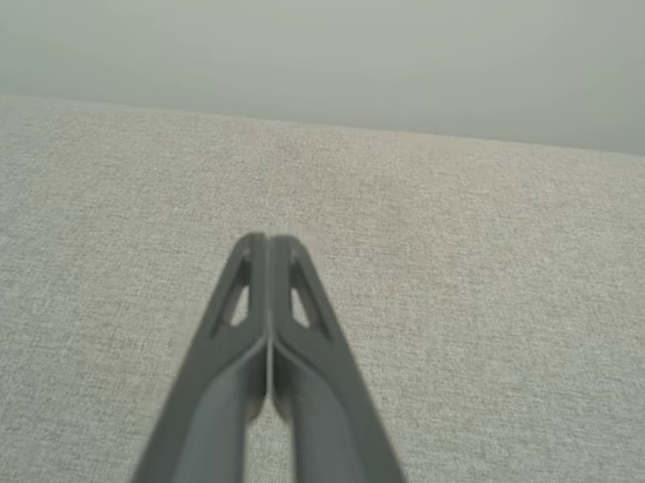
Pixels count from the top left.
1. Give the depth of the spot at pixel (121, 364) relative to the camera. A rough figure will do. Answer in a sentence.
The spot at pixel (121, 364) appears at a camera distance of 26 centimeters.
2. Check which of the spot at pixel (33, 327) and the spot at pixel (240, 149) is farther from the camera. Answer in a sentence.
For the spot at pixel (33, 327) versus the spot at pixel (240, 149), the deeper object is the spot at pixel (240, 149).
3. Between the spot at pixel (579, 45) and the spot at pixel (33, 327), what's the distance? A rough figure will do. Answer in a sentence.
Measured point to point, the spot at pixel (579, 45) and the spot at pixel (33, 327) are 59 centimeters apart.
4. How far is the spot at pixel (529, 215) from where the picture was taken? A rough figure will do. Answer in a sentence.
The spot at pixel (529, 215) lies at roughly 39 centimeters from the camera.
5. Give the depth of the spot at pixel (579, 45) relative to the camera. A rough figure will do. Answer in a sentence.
Along the camera's viewing axis, the spot at pixel (579, 45) is 61 centimeters out.
